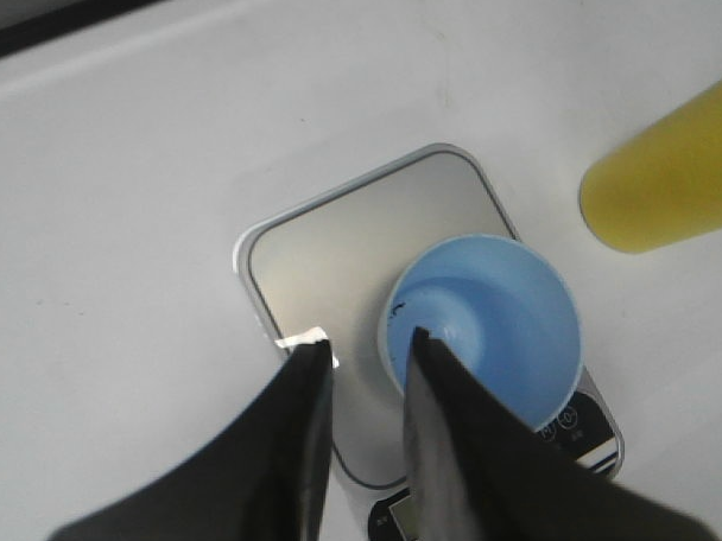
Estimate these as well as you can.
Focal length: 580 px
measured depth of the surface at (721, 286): 35.7 centimetres
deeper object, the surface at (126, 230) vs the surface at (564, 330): The surface at (126, 230)
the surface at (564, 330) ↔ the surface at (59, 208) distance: 26.4 centimetres
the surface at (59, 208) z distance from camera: 31.8 centimetres
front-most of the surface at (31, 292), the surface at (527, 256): The surface at (527, 256)
